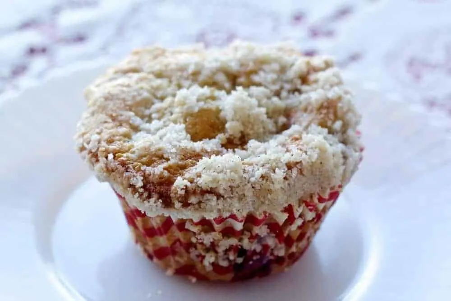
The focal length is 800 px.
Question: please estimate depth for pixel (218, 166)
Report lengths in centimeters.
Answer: 20.6 centimetres

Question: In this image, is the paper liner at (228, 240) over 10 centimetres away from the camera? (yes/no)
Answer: yes

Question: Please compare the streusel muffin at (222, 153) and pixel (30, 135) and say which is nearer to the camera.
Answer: the streusel muffin at (222, 153)

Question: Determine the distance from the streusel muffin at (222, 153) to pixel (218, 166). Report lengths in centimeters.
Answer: 1.1 centimetres

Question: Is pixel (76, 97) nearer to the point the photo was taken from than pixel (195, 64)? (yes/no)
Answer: no

